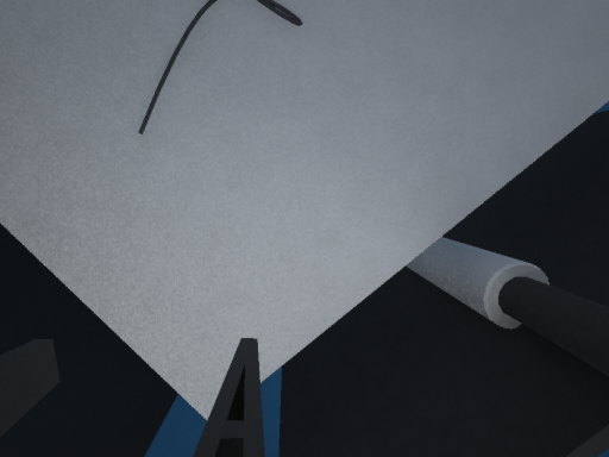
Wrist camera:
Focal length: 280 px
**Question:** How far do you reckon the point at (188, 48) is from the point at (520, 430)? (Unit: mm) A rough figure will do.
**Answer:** 528 mm

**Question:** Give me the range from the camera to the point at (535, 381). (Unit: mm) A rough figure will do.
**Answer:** 295 mm

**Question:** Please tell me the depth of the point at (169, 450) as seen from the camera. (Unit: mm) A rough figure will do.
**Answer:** 1365 mm

